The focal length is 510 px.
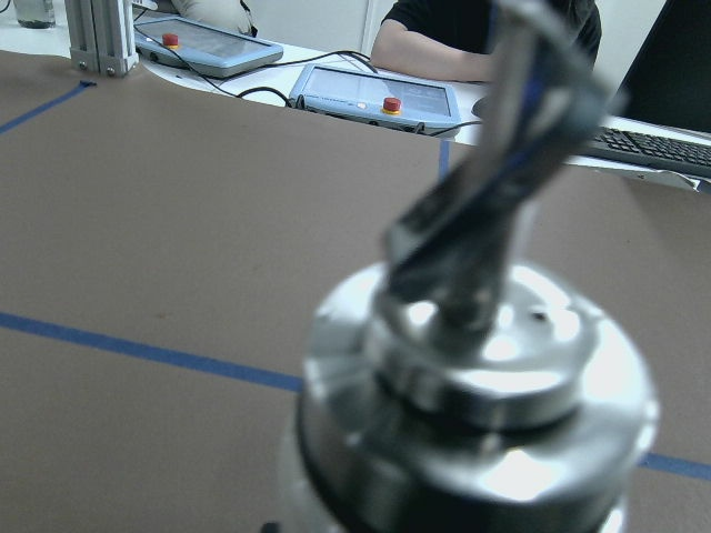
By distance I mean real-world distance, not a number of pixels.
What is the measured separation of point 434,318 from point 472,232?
27 millimetres

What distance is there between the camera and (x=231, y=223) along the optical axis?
39.6 cm

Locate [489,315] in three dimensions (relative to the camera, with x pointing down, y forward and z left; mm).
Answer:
(13, 135, -35)

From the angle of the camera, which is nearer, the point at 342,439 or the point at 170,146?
the point at 342,439

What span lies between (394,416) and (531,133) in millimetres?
72

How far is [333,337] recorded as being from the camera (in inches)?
5.65

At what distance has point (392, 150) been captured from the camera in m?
0.559

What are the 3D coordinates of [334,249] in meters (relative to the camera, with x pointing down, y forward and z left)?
(-0.012, 0.390, 0.017)

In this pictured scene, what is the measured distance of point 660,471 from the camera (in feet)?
0.889

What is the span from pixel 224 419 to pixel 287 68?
0.958 meters

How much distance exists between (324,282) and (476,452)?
246 millimetres

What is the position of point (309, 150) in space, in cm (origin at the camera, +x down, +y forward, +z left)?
(-11.7, 52.6, 4.9)

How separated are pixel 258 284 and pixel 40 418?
144 mm

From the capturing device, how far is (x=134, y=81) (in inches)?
23.30

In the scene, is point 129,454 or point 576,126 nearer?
point 576,126

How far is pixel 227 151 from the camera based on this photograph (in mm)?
494

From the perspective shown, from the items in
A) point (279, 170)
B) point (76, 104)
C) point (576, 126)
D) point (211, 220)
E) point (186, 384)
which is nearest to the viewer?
point (576, 126)

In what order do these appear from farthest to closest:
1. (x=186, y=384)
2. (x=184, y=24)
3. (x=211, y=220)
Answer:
(x=184, y=24), (x=211, y=220), (x=186, y=384)

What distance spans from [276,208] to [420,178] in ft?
0.532

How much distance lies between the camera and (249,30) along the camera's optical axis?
1.374 meters

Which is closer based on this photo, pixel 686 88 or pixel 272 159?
pixel 272 159

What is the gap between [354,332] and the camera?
144 mm

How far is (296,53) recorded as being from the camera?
1.172m
